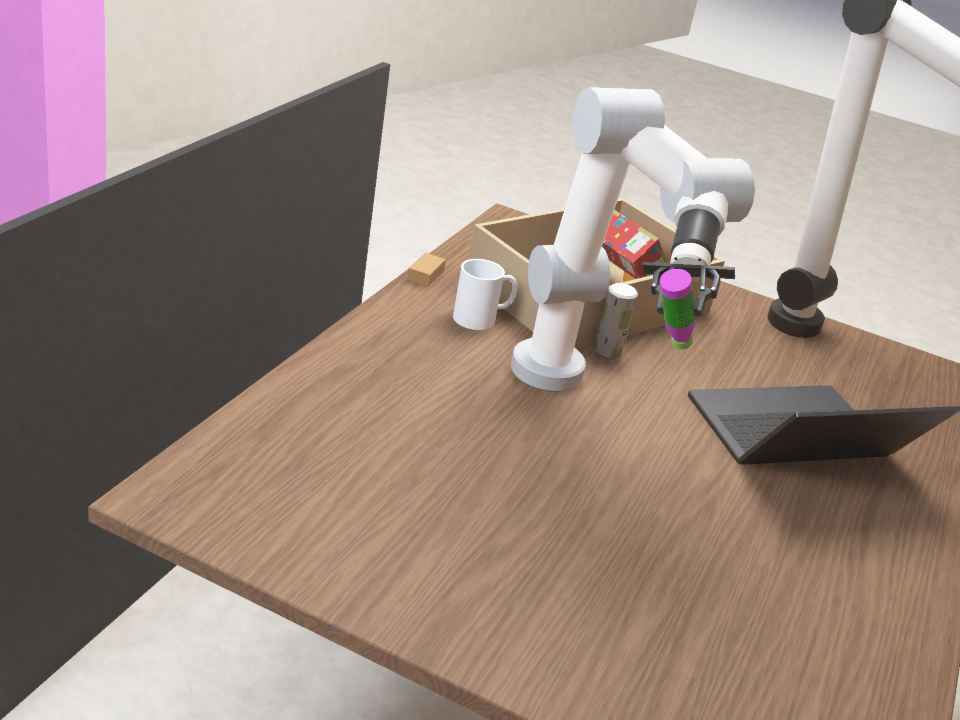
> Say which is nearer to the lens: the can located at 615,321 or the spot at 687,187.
the spot at 687,187
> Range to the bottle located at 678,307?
1.58 m
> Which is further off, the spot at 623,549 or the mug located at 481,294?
the mug located at 481,294
